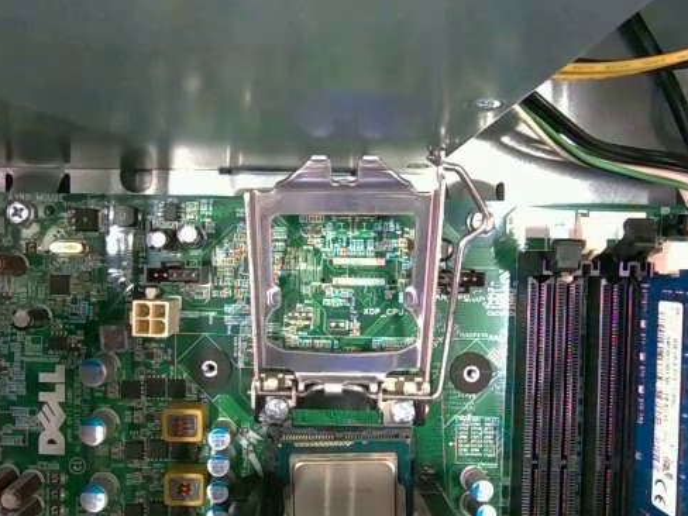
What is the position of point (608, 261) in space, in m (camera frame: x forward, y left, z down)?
(0.155, -0.071, 0.001)

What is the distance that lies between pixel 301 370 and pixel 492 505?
6.9 cm

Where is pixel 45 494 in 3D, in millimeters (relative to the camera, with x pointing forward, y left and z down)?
(155, 87, 69)

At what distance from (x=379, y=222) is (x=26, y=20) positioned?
0.11 m

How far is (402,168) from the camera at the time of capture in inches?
6.35

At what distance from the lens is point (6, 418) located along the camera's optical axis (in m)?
0.15

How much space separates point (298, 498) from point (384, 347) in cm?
4.8

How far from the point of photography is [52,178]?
6.41 inches

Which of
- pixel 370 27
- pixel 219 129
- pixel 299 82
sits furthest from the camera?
pixel 219 129

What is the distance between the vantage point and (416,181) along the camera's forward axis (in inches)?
6.61

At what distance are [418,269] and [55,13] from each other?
103mm

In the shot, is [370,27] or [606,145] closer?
[370,27]

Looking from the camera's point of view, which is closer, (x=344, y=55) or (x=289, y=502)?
(x=344, y=55)

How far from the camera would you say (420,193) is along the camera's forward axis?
13.3 cm

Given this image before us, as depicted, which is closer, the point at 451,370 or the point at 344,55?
the point at 344,55

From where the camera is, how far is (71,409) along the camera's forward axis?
0.16m

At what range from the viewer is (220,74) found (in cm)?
8.0

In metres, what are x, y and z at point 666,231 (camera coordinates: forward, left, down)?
(0.162, -0.090, -0.007)

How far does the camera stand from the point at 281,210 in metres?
0.14

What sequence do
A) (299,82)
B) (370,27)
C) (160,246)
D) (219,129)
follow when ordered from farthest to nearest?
(160,246) → (219,129) → (299,82) → (370,27)

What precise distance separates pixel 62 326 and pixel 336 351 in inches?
3.14

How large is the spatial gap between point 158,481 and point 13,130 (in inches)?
4.05

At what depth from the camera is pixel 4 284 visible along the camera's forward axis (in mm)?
155
